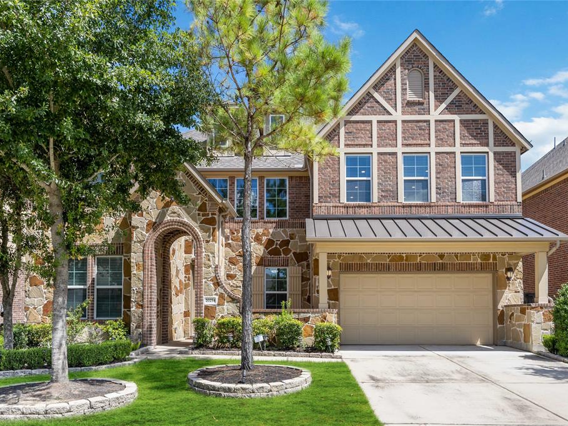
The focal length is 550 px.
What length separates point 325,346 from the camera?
46.1ft

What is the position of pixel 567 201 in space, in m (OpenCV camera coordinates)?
(10.17, -0.41, 19.78)

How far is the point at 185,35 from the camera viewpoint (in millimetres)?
10247

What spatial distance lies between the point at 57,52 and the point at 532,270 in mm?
19764

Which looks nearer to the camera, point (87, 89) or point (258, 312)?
point (87, 89)

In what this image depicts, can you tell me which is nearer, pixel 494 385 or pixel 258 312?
pixel 494 385

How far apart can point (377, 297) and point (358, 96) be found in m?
6.52

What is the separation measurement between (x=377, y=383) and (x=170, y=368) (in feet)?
14.6

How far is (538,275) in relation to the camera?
1589 centimetres

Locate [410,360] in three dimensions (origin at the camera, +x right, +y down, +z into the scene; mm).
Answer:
(3089, 3617, 13515)

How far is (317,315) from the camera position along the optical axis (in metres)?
14.8

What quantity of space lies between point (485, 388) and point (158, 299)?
30.3 ft

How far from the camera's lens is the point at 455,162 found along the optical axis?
18.0 metres

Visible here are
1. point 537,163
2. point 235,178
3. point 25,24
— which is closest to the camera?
point 25,24

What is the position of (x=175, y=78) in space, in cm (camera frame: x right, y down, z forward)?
(-205, -255, 1045)

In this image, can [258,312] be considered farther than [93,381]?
Yes

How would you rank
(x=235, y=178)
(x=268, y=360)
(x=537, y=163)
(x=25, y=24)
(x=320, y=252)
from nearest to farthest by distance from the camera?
(x=25, y=24) < (x=268, y=360) < (x=320, y=252) < (x=235, y=178) < (x=537, y=163)

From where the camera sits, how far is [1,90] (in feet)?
30.1

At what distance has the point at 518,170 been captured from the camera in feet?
58.4

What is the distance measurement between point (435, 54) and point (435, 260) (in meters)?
6.66

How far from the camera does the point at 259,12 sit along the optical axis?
10916 millimetres

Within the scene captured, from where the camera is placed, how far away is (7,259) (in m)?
11.7

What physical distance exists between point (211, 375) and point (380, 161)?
33.0 feet
